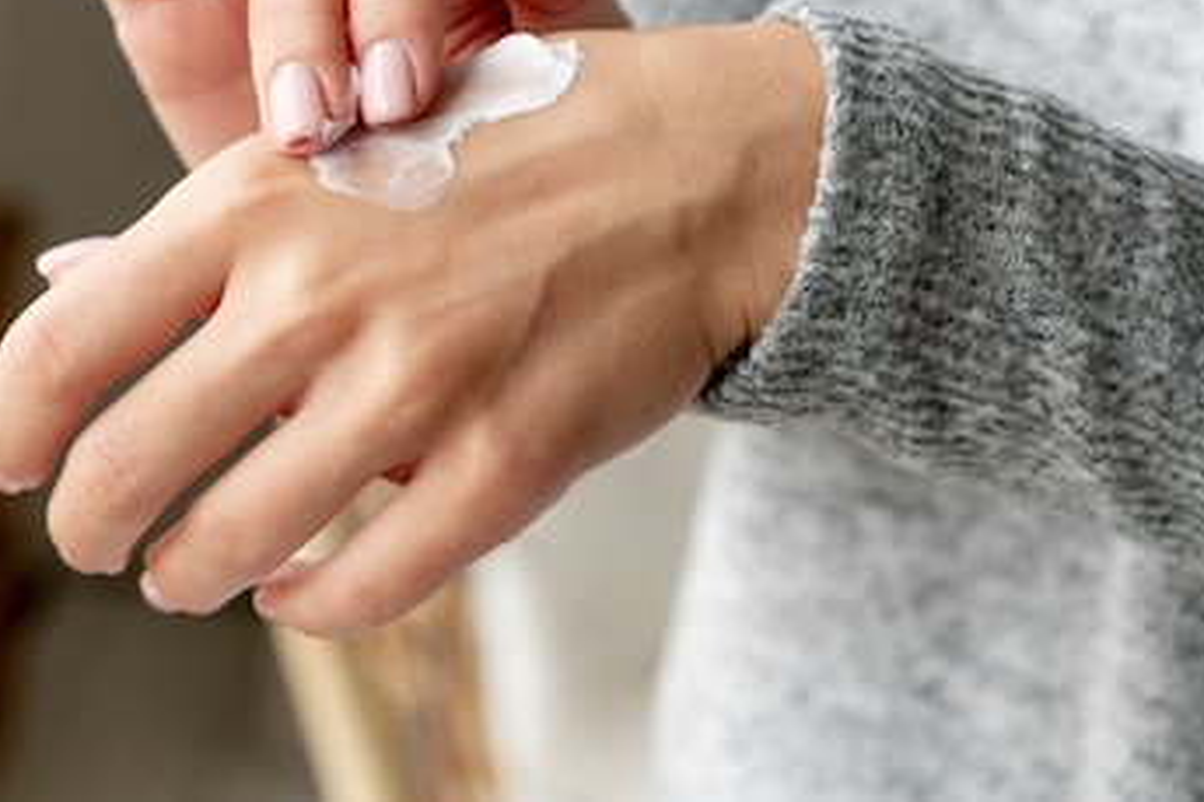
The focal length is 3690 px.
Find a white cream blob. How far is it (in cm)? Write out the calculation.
Location: (449, 120)
Opposite edges: (334, 190), (575, 43)
Apparent size = sqrt((575 - 334)**2 + (190 - 43)**2) = 282 px
Actual size ~ 5.7 cm
Distance = focal length * actual size / apparent size = 3690 * 5.7 / 282 = 74.6 cm
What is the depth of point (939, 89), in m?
0.750
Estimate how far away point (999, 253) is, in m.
0.754
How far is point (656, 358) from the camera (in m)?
0.728
